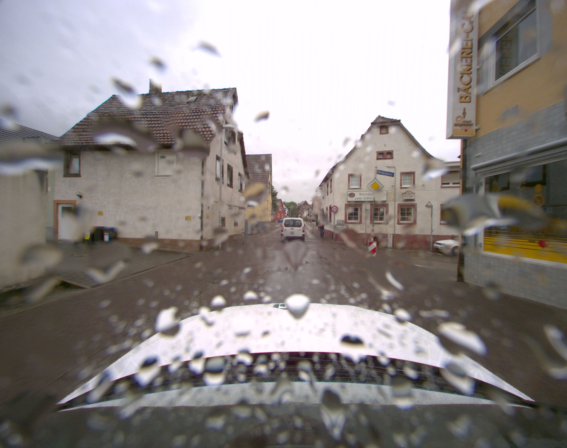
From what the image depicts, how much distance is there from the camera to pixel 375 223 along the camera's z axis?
1712cm

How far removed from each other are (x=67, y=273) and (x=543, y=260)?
409 inches

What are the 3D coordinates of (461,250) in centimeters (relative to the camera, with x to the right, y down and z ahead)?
(489, 76, 595)

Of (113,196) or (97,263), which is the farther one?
(113,196)

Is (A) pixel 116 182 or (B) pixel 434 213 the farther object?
(B) pixel 434 213

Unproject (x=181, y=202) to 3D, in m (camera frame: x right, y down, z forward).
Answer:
(-5.15, -0.99, 10.34)

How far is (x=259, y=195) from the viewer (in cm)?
2577

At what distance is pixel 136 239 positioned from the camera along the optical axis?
1066 cm

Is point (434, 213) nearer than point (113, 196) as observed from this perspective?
No

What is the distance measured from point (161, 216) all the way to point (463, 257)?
12.2 metres

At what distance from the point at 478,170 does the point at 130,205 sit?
45.3 ft

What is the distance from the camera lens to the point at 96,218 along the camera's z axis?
35.7 ft

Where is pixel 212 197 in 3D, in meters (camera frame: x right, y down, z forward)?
(-3.86, -1.28, 10.84)

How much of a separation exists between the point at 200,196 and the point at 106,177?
16.6ft

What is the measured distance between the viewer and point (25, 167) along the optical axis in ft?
13.6

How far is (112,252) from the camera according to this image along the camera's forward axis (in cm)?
897

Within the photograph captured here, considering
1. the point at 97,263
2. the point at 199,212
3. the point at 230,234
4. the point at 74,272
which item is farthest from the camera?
the point at 230,234

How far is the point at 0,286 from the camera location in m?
3.78

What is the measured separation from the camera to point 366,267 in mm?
7216

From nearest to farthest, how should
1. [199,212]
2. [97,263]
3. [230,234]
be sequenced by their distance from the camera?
[97,263] < [199,212] < [230,234]

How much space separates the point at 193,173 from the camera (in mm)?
10299

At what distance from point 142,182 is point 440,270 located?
44.8 feet

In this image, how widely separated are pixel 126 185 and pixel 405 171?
1841 centimetres
